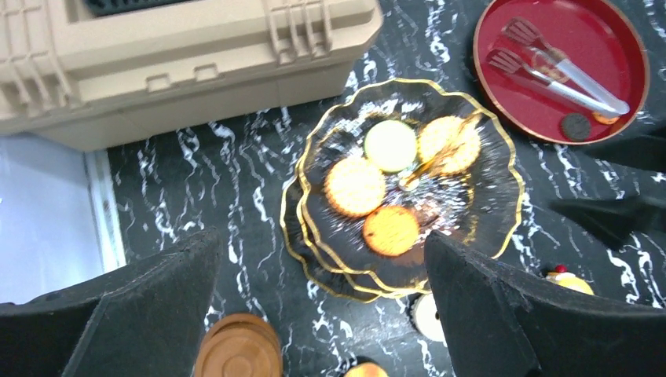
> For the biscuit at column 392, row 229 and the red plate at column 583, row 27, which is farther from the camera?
The red plate.
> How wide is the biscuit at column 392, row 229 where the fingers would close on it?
4.4 centimetres.
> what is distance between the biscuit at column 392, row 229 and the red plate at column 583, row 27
63.2 centimetres.
